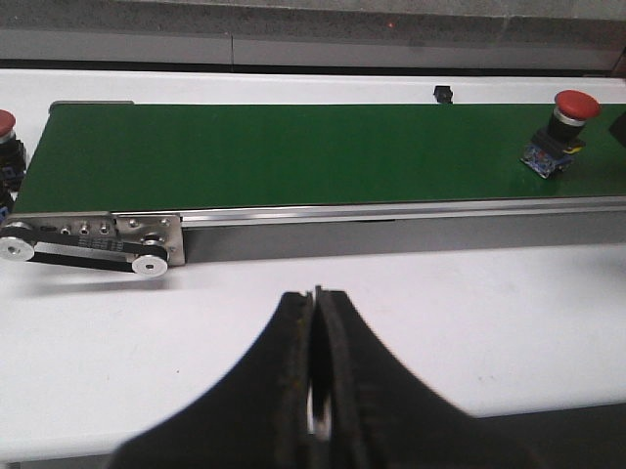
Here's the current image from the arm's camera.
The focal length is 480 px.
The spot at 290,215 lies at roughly 410 millimetres from the camera.
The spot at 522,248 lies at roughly 488 millimetres from the camera.
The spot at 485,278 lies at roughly 458 millimetres from the camera.
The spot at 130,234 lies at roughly 394 millimetres from the camera.
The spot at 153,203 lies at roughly 394 millimetres from the camera.
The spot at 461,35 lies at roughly 661 millimetres from the camera.
